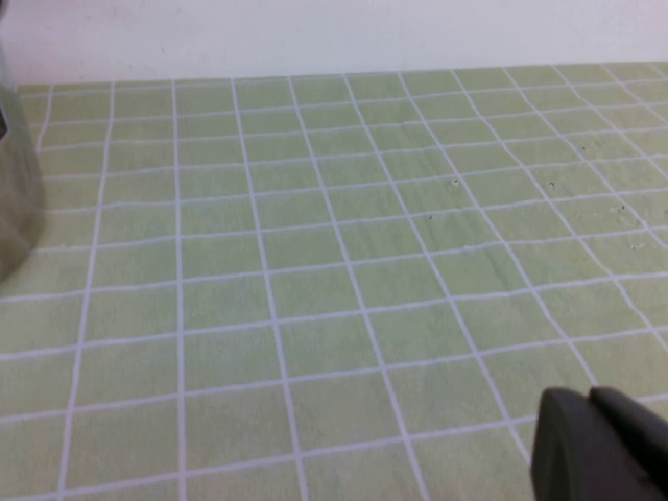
the surface at <490, 270> distance to camera (centimetres): 38.5
the surface at <462, 82> distance to camera (centimetres): 58.0
the surface at <537, 239> distance to camera (centimetres): 41.0
the surface at <415, 248> distance to camera (centimetres): 39.6
